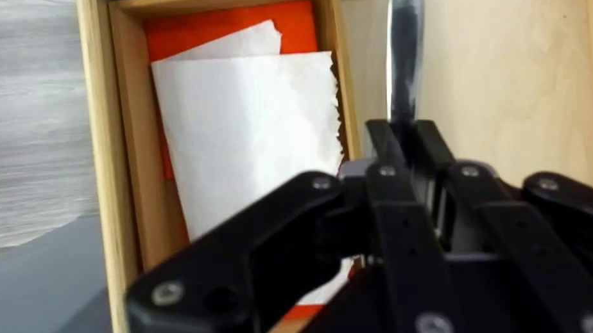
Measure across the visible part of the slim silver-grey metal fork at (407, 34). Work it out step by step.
True size: about 1.2 cm
Edge pixels: (387, 33), (423, 35)
Size in the image = sqrt((423 - 387)^2 + (35 - 33)^2) = 36 px
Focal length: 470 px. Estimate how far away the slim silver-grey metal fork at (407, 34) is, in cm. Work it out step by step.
Distance = focal length * true size / size in the image = 470 * 1.2 / 36 = 15.7 cm
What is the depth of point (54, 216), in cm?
109.3
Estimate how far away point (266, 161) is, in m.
0.356
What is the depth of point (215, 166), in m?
0.356
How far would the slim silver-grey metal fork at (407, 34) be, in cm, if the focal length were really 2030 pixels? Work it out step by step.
Distance = focal length * true size / size in the image = 2030 * 1.2 / 36 = 67.7 cm
